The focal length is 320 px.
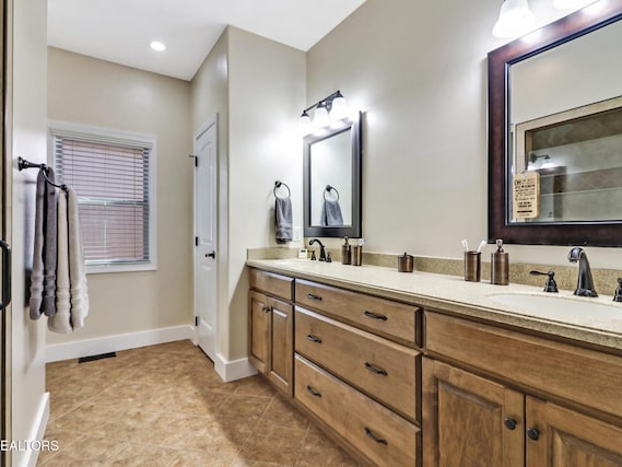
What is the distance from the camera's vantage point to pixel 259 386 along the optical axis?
2.43 metres

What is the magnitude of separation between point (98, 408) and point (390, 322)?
208 centimetres

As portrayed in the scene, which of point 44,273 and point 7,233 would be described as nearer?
point 7,233

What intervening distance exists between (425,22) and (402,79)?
308mm

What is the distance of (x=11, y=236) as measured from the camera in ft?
4.00

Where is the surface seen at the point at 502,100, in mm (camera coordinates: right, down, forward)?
(892, -623, 1492)

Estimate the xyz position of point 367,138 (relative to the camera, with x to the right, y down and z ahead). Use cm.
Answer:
(40, -67, 223)

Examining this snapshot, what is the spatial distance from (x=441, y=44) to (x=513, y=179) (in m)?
0.88

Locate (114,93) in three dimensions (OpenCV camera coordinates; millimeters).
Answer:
(-1925, -1367, 3098)

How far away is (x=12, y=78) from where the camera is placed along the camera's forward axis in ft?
4.06

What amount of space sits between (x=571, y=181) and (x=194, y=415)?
2.39m

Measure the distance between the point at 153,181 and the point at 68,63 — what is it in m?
1.23

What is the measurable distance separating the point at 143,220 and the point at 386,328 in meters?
2.88

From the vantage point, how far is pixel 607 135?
1.19m

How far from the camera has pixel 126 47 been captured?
2827 millimetres

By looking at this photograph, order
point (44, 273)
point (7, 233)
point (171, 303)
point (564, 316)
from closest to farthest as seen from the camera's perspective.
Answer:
point (564, 316) → point (7, 233) → point (44, 273) → point (171, 303)

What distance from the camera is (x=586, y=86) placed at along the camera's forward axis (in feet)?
4.09

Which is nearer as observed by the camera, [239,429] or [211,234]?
[239,429]

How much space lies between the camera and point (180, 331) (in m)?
3.43

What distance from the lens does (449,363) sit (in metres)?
1.09

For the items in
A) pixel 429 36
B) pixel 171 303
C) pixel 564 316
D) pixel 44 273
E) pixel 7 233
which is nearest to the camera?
pixel 564 316

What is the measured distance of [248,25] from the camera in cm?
250

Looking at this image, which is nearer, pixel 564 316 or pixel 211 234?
pixel 564 316
